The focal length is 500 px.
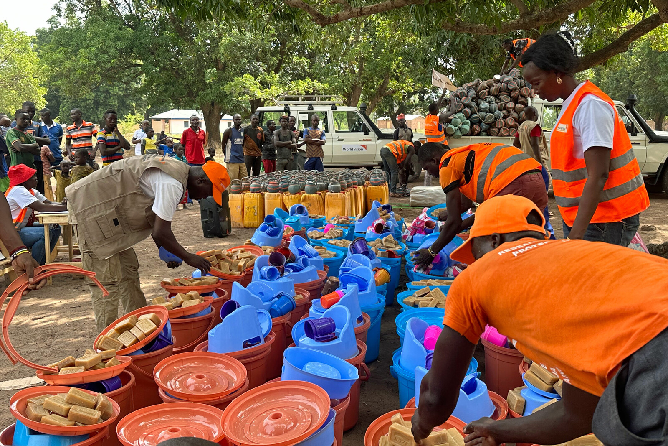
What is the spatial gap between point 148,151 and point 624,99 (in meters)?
31.6

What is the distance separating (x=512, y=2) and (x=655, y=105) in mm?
29551

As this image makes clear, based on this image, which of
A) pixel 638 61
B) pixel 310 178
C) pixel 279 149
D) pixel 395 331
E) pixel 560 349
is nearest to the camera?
pixel 560 349

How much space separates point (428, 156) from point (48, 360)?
11.1 feet

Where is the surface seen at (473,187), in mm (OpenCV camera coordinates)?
(1046, -269, 3781)

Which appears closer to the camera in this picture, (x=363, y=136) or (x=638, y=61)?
(x=363, y=136)

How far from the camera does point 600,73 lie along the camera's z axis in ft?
97.2

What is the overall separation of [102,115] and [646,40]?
40.9 meters

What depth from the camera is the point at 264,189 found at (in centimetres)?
848

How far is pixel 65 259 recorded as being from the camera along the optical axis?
22.0 feet

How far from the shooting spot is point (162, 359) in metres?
2.86

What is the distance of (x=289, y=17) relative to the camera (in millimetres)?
6230

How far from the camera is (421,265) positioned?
4.13 m

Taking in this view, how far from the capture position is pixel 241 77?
20.4m

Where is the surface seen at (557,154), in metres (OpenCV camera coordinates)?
(1.26, -0.39, 2.85)

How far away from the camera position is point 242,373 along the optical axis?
259cm

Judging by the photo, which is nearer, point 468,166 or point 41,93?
point 468,166

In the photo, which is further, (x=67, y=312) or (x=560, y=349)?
(x=67, y=312)

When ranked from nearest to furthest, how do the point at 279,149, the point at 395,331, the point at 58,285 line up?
the point at 395,331 → the point at 58,285 → the point at 279,149

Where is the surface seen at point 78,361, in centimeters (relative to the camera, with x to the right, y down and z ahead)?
(-124, 67, 244)

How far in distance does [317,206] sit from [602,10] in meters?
4.68

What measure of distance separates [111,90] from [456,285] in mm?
47570

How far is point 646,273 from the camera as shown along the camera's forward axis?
4.01 ft
